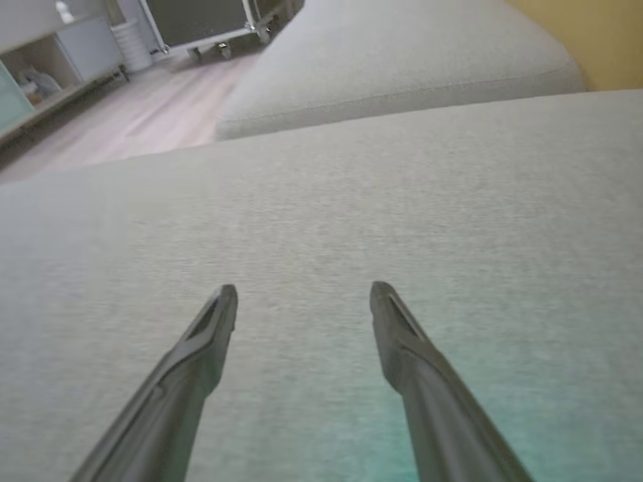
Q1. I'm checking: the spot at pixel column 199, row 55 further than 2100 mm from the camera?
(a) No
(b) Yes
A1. (b)

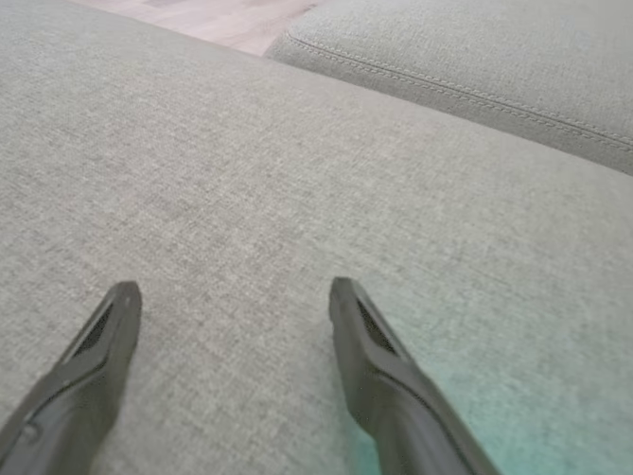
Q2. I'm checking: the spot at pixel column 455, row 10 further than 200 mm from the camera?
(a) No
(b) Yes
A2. (b)

